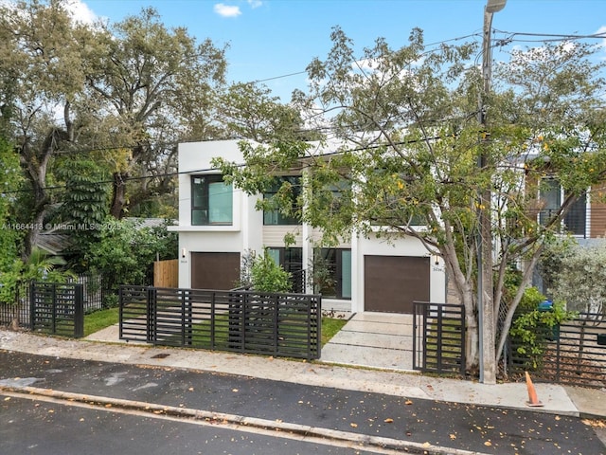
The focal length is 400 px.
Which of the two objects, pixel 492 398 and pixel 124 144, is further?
pixel 124 144

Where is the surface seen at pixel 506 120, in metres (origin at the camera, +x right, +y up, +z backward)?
(3.55, 1.86, -7.00)

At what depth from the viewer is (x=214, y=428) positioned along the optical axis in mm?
5586

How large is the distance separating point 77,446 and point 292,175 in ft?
36.6

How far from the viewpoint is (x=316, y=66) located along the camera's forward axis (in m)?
7.42

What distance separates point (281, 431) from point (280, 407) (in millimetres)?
671

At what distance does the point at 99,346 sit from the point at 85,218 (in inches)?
283

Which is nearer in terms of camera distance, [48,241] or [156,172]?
[48,241]

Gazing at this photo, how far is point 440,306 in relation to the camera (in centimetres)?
746

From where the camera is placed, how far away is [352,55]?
7.32 metres

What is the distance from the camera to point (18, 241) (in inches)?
585

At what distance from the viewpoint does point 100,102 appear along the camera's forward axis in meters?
17.0

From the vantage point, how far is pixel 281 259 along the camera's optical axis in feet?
49.6

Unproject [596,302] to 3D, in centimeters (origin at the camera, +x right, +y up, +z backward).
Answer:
(659, -169, -901)

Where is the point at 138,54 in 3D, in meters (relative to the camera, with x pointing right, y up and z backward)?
(-7.39, 7.78, -18.02)

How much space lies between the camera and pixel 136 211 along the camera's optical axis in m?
28.6

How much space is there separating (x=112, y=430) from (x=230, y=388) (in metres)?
2.00

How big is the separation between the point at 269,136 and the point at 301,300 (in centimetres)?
340

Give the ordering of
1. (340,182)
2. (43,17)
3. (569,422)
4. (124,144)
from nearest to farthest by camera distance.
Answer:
(569,422) → (340,182) → (43,17) → (124,144)

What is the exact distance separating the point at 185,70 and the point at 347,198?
1454 centimetres

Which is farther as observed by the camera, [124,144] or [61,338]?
[124,144]

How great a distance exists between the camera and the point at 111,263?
14453mm

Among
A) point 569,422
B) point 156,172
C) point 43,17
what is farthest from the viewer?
point 156,172
